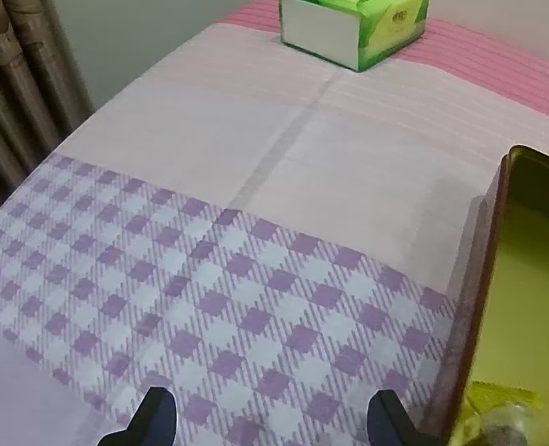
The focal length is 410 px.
d(the surface at (x=242, y=33), the checked cloth at pixel (x=168, y=291)) (inches) ... 12
the surface at (x=258, y=301) z-depth (inches) ... 8
the surface at (x=532, y=225) compared to the surface at (x=253, y=71), nearer ... surface at (x=532, y=225)
the surface at (x=532, y=225) ↔ the surface at (x=426, y=155) distance (inches) ... 4
the checked cloth at pixel (x=168, y=291) depth from viewpoint (inches) ... 8
distance from the surface at (x=258, y=301) to the surface at (x=137, y=28) (inches) ... 27
the surface at (x=242, y=33) depth value (inches) ... 16
the surface at (x=362, y=138) camera distance (inches) ... 11
